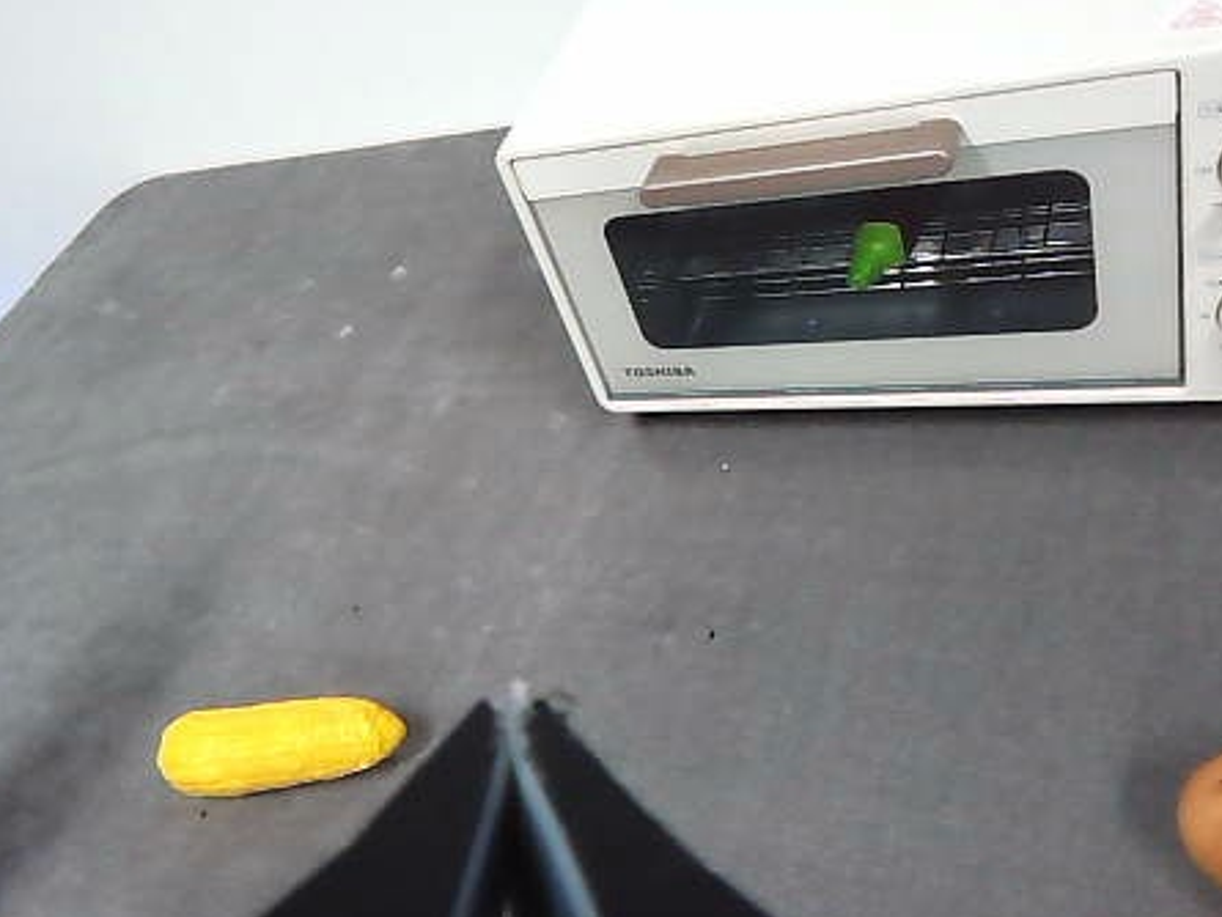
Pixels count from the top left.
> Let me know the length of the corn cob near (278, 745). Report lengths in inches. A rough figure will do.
5 in or so.
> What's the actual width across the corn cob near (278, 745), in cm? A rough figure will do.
Something like 4 cm.
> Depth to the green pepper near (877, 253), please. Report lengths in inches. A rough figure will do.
It's roughly 23 in from the lens.
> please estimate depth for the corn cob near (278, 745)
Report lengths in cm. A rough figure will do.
The camera is 61 cm from the corn cob near (278, 745).
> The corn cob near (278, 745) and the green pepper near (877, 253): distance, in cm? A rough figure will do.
Looks like 37 cm.
